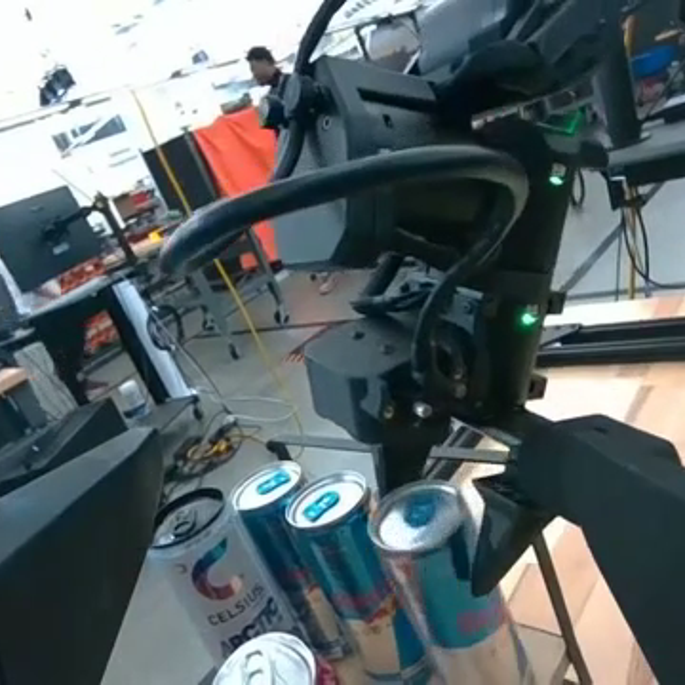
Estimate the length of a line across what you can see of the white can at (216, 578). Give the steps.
True size ≈ 4.9 cm
Edge pixels: (180, 600), (255, 556)
Size in the image = sqrt((255 - 180)^2 + (600 - 556)^2) = 87 px
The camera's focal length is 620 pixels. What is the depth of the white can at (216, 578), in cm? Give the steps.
Depth = focal length * true size / size in the image = 620 * 4.9 / 87 = 34.9 cm
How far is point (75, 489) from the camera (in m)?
0.079
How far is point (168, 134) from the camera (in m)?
5.193
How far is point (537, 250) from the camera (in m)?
0.258
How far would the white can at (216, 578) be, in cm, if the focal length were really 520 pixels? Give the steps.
Depth = focal length * true size / size in the image = 520 * 4.9 / 87 = 29.3 cm
